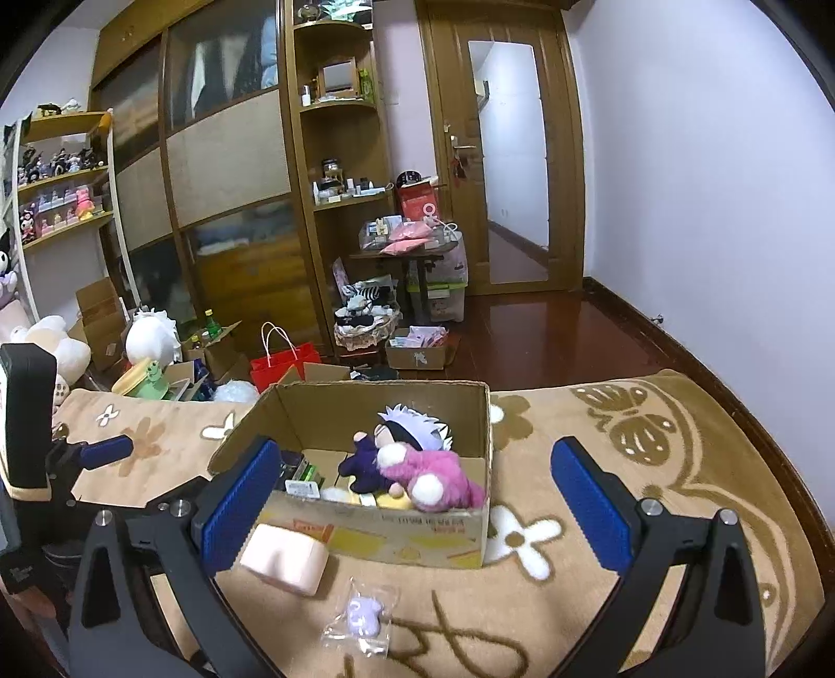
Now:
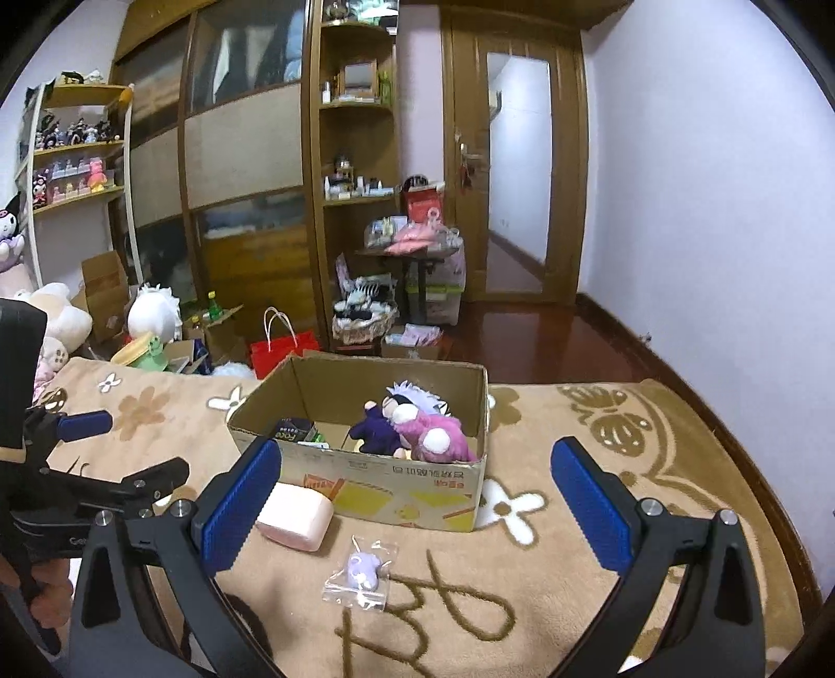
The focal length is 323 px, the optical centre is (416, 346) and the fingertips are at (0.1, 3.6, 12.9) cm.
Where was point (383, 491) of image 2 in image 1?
[377, 536]
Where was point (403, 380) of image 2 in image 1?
[396, 403]
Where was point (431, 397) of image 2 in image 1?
[428, 420]
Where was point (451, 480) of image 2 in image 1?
[449, 527]
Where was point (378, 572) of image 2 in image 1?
[380, 616]
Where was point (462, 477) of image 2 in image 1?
[461, 524]
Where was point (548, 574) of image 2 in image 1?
[565, 612]
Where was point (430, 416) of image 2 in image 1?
[422, 455]
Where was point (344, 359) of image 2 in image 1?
[334, 380]
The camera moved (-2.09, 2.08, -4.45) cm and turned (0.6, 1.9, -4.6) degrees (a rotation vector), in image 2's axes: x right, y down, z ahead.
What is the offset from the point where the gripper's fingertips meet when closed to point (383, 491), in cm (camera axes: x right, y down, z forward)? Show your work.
Match in image 1: (377, 536)
Lens distortion: too large to triangulate
Depth by eye ≈ 26.2 cm
Right of the camera ≈ -2.8 cm
Down from the camera ≈ 12.7 cm
From the fingertips = (right, down, depth) - fingertips = (-2.8, 12.7, 26.2) - (0.1, 3.6, 12.9) = (-2.9, 9.1, 13.3) cm
Between the fingers? no
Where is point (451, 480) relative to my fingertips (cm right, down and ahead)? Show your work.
Match in image 1: (449, 527)
Lens distortion: too large to triangulate
Depth by eye ≈ 24.0 cm
Right of the camera ≈ 2.8 cm
Down from the camera ≈ 10.7 cm
From the fingertips = (right, down, depth) - fingertips = (2.8, 10.7, 24.0) - (0.1, 3.6, 12.9) = (2.7, 7.1, 11.1) cm
Between the fingers? no
